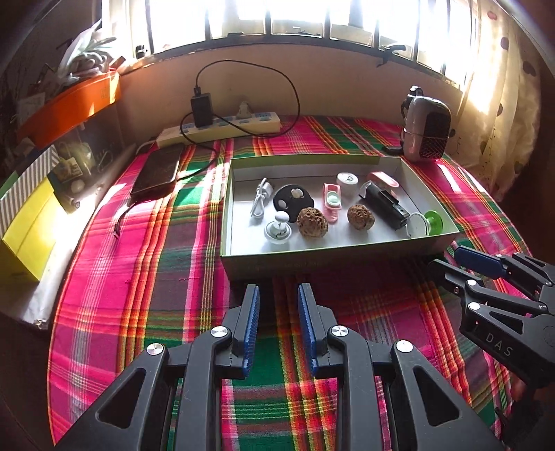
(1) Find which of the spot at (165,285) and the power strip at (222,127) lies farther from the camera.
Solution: power strip at (222,127)
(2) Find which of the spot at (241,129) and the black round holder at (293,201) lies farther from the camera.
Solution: spot at (241,129)
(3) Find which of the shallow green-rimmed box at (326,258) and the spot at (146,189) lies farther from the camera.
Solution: spot at (146,189)
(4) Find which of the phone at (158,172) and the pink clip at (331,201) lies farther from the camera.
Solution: phone
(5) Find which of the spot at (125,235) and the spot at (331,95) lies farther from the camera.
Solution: spot at (331,95)
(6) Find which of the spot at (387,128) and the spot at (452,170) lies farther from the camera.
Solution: spot at (387,128)
